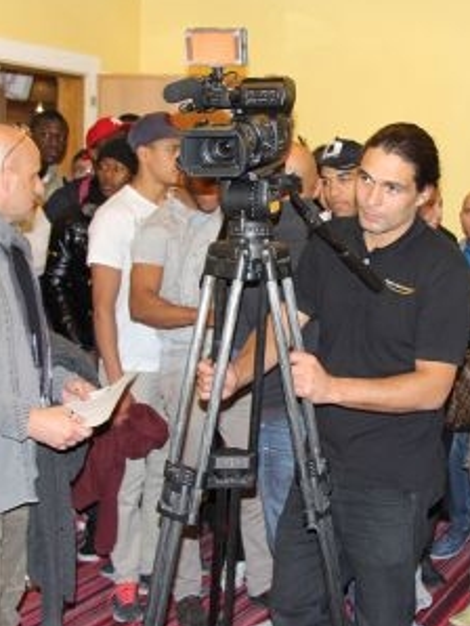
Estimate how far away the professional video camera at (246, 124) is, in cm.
204.5
